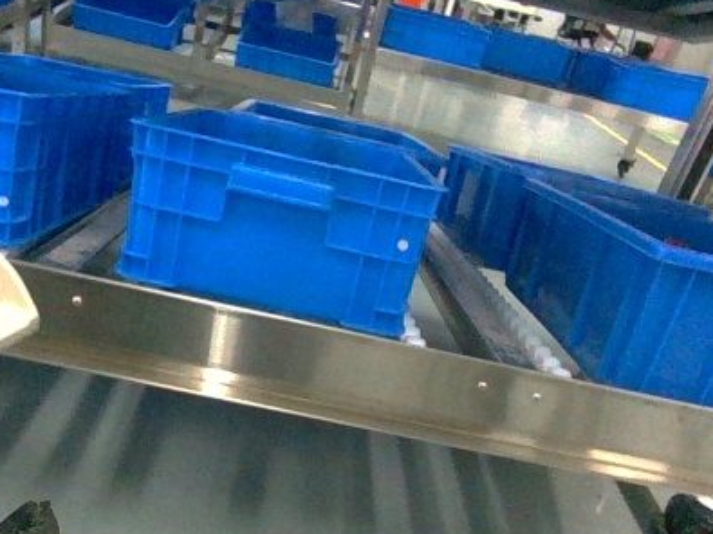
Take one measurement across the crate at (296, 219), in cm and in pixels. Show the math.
Actual size ≈ 29.1 cm
Endpoints: (134, 184), (421, 247)
Apparent size = √((421 − 134)² + (247 − 184)²) = 294 px
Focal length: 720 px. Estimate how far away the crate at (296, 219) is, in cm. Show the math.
Depth = focal length × actual size / apparent size = 720 × 29.1 / 294 = 71.3 cm
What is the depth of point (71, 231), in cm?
93.5
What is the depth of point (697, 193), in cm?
134.3
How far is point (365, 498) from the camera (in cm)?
105.8
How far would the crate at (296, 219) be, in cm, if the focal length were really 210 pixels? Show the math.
Depth = focal length × actual size / apparent size = 210 × 29.1 / 294 = 20.8 cm
